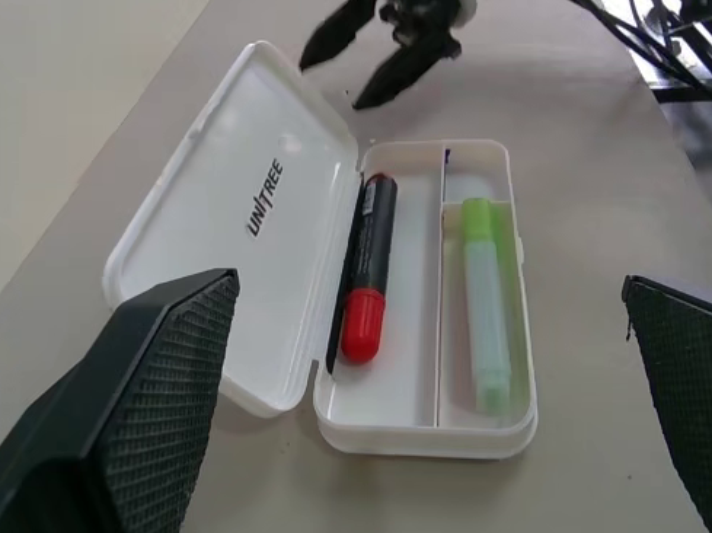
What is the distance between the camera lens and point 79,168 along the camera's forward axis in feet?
1.300

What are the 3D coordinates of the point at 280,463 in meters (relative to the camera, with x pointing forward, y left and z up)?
(0.218, 0.028, -0.075)

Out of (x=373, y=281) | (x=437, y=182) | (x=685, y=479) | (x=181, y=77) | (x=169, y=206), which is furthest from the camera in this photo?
(x=181, y=77)

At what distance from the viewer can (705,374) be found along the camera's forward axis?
0.074 metres

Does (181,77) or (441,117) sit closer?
(441,117)

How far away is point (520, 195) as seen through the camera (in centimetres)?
31.2

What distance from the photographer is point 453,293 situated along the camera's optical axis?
269 mm

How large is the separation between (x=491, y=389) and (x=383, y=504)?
62mm

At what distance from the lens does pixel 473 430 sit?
0.672 ft

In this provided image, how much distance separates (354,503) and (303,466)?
0.080 ft

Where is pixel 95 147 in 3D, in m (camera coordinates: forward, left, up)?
(0.414, 0.185, 0.085)

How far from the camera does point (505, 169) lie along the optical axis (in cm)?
32.9

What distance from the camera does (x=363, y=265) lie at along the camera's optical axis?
10.63 inches

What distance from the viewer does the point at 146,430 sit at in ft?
0.222

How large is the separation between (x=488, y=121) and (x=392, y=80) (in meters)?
0.069

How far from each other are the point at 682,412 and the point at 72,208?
0.363 meters

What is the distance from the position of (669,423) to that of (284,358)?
0.550 ft

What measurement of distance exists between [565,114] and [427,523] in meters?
0.282

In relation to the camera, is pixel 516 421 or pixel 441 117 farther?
pixel 441 117

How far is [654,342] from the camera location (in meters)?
0.090

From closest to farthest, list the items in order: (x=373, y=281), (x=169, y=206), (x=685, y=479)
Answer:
1. (x=685, y=479)
2. (x=169, y=206)
3. (x=373, y=281)

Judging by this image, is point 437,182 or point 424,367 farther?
point 437,182

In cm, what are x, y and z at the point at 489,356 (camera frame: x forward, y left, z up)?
(23.7, -5.6, -3.8)
